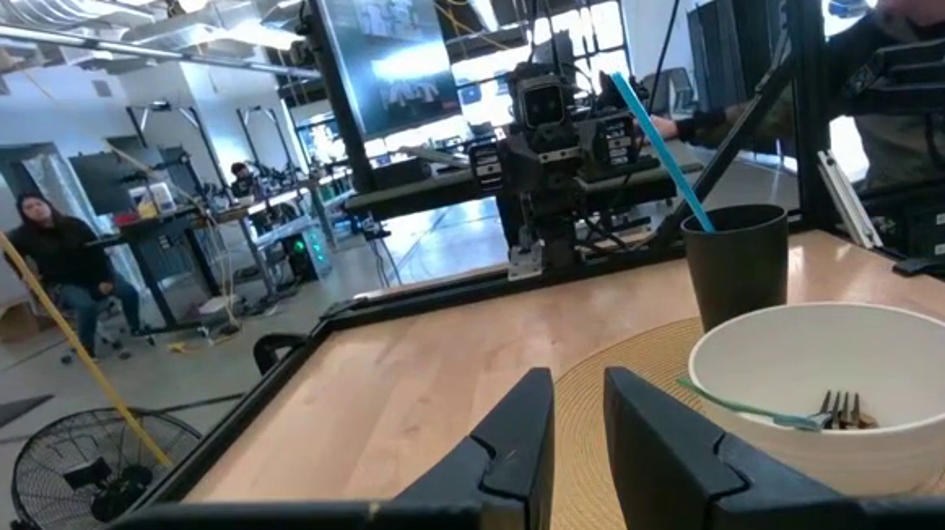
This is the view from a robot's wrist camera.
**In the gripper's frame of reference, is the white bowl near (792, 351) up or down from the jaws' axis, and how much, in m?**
0.110 meters down

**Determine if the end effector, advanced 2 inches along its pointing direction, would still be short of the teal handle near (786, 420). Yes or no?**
Yes

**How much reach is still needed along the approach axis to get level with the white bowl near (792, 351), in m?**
Roughly 0.238 meters

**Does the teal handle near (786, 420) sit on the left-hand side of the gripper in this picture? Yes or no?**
No

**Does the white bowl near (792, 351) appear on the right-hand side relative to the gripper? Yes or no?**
Yes

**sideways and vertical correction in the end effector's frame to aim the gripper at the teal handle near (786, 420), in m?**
0.123 meters right, 0.097 meters down

